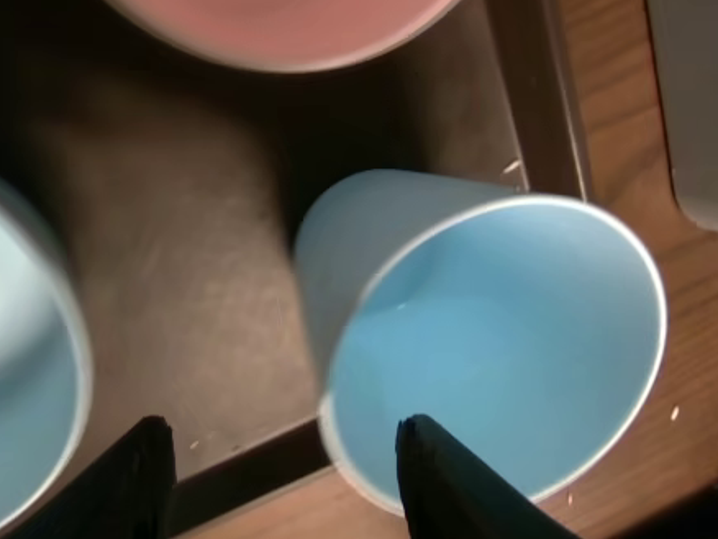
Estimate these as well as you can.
The brown tray @ x=172, y=154 sideways from the fingers: how far?

3.3 cm left.

Would a 16 cm advance of the TCP along its approach vector fall short of the brown tray @ x=172, y=154?

No.

Given the wrist camera frame, should the end effector be moved up or down to point directly at the brown tray @ x=172, y=154?

Up.

